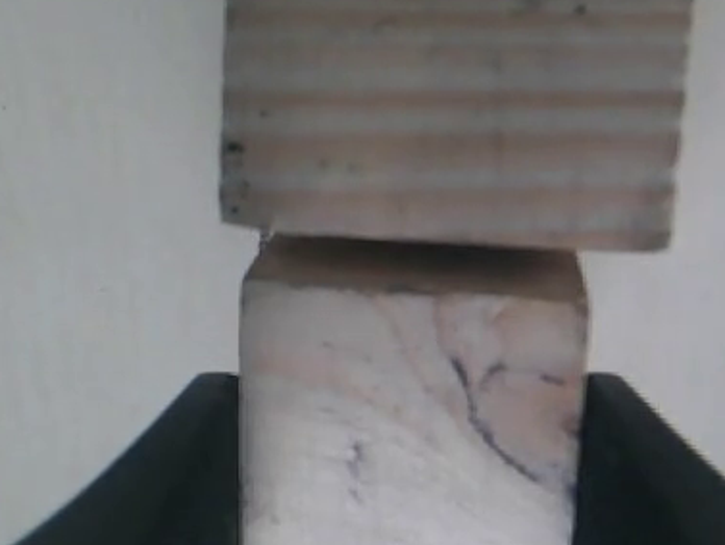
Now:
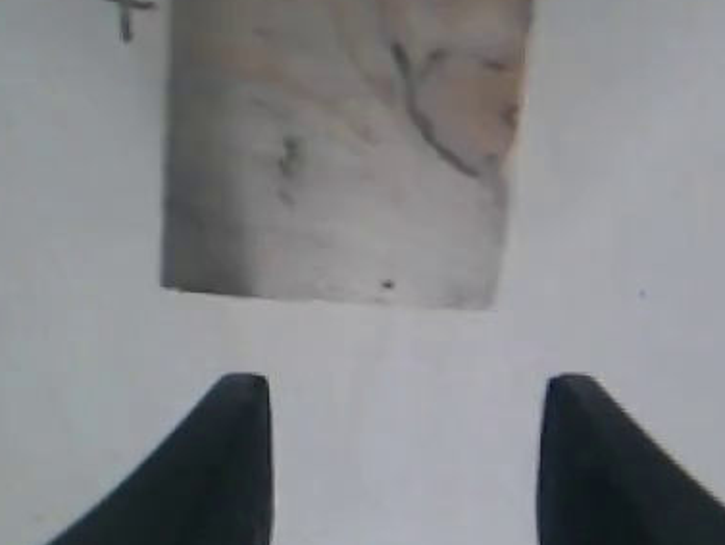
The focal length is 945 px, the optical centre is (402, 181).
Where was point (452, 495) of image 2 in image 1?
out of view
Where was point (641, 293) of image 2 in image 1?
out of view
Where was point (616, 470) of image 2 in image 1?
on the gripper
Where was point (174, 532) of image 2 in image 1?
on the gripper
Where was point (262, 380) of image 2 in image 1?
on the gripper
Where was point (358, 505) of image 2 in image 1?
out of view
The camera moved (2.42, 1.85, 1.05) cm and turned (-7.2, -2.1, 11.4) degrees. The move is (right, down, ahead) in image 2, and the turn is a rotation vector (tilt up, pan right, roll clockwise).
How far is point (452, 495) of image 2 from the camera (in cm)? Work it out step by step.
Match in image 1: out of view, so can't triangulate
Estimated depth ~ 16.1 cm
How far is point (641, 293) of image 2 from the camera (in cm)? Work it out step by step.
Match in image 1: out of view, so can't triangulate
Estimated depth ~ 15.3 cm
